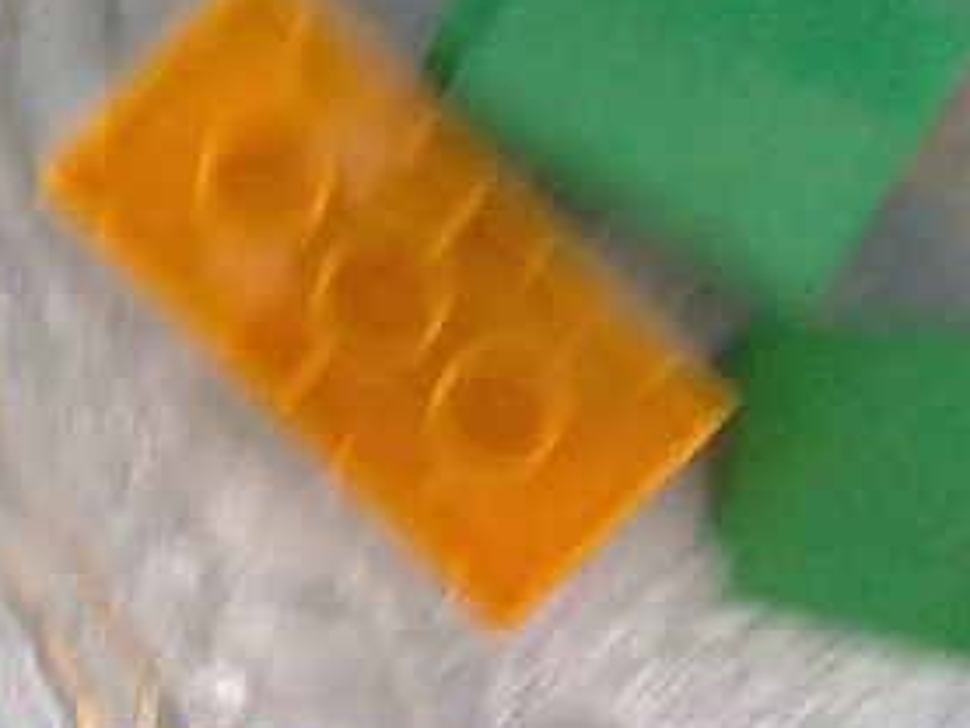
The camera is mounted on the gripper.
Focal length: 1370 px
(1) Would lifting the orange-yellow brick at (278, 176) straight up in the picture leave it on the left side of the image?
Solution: Yes.
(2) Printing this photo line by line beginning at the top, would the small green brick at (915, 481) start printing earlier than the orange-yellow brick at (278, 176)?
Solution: No.
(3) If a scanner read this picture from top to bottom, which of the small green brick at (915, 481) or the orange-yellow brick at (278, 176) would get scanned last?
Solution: The small green brick.
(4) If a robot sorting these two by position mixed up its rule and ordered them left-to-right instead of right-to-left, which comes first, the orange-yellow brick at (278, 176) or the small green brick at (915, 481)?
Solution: The orange-yellow brick.
